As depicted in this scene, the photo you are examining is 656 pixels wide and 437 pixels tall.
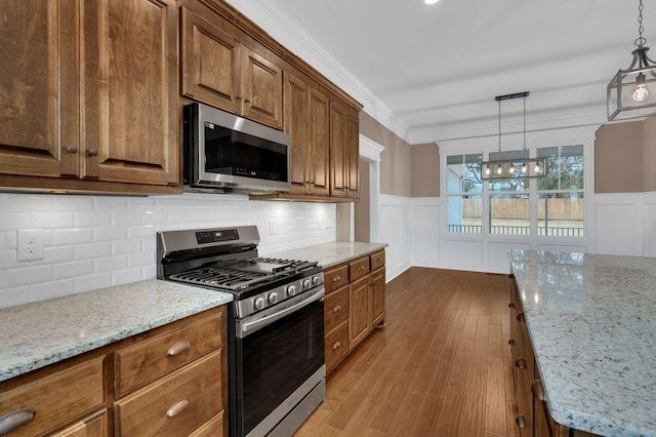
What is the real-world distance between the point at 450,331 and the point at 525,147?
430cm

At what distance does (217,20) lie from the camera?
1866mm

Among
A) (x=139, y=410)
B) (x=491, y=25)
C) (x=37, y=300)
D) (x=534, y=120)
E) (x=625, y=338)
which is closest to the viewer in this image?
(x=625, y=338)

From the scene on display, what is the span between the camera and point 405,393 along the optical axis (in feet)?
7.77

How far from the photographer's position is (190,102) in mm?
1727

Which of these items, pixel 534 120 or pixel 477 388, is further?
pixel 534 120

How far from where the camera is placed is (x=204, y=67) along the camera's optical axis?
1.78m

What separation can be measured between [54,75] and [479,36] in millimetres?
3427

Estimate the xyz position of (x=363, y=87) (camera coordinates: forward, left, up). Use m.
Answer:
(4.46, -0.49, 1.80)

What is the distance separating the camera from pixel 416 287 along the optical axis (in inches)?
209

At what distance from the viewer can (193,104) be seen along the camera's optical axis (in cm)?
171

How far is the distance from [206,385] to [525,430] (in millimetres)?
1400

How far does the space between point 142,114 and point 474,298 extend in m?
4.71

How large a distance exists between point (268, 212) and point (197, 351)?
1556 millimetres

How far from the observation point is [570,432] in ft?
2.31

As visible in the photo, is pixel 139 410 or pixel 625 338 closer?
pixel 625 338

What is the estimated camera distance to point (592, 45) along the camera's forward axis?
3367 mm

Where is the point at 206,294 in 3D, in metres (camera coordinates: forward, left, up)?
(1.54, 0.58, -0.36)

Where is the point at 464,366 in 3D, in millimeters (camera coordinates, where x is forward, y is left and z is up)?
(2754, -1166, -1262)

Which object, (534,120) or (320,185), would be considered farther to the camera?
(534,120)

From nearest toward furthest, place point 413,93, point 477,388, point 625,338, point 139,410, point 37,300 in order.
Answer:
point 625,338 → point 139,410 → point 37,300 → point 477,388 → point 413,93

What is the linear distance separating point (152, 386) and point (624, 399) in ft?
4.71

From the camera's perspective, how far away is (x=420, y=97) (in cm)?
495
